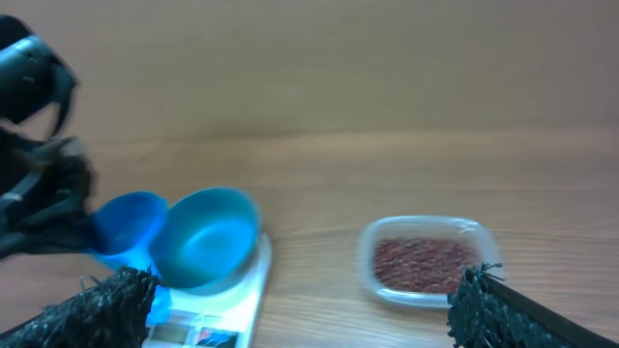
1. Does the TCP fall short of the scale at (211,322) after 360 mm along its heading? Answer in JSON.
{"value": false}
2. so is the scale left of the tool tip or what
Answer in JSON.
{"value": true}
